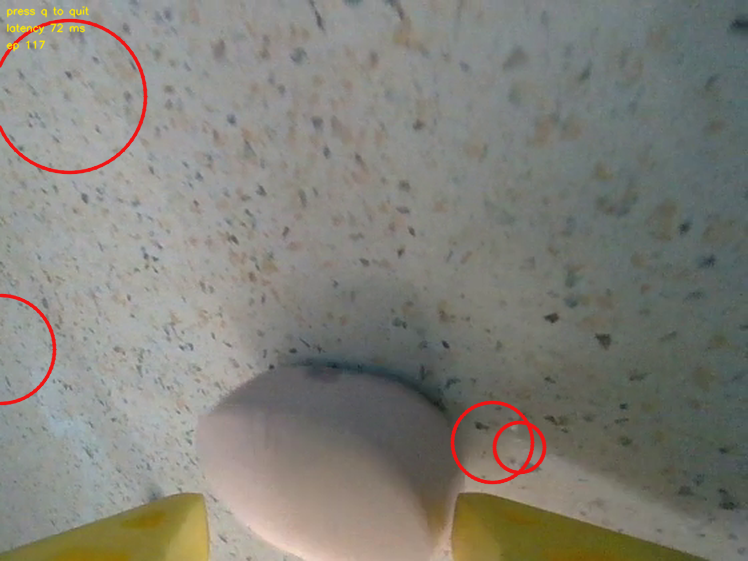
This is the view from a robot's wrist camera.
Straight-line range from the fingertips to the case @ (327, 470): 1 centimeter.
